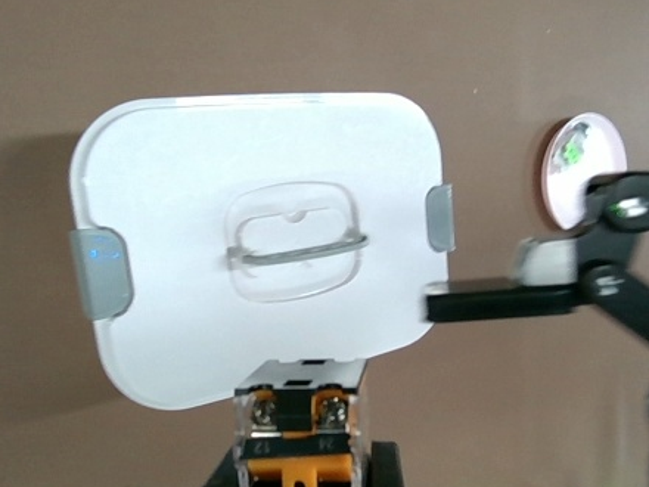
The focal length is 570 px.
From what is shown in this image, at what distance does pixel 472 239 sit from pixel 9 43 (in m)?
0.57

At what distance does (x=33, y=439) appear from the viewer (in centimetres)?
53.6

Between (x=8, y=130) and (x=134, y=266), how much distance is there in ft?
0.66

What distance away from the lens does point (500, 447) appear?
833mm

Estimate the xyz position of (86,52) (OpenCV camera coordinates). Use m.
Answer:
(-0.216, -0.173, 0.537)

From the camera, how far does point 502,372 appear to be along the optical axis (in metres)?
0.82

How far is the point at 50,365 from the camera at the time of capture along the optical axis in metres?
0.54

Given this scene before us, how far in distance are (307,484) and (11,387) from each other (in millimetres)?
498

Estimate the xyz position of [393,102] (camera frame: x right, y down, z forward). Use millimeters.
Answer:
(62, -126, 521)

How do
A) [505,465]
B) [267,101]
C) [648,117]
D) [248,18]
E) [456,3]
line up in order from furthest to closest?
[648,117]
[505,465]
[456,3]
[248,18]
[267,101]

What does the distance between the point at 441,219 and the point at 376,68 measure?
232mm

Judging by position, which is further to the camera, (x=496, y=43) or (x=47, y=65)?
(x=496, y=43)

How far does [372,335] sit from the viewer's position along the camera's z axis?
52.9 cm

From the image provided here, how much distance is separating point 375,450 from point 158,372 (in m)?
0.32

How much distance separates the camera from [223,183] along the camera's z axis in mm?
448

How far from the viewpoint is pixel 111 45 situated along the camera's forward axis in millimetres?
547

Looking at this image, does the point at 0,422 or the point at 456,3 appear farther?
the point at 456,3

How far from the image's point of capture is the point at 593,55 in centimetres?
86.5

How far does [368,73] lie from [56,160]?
13.85 inches

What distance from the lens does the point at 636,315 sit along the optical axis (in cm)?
17.8

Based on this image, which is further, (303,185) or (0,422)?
(0,422)

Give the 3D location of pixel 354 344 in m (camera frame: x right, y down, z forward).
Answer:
(0.028, 0.093, 0.521)

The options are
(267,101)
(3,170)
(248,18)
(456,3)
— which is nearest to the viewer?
(267,101)
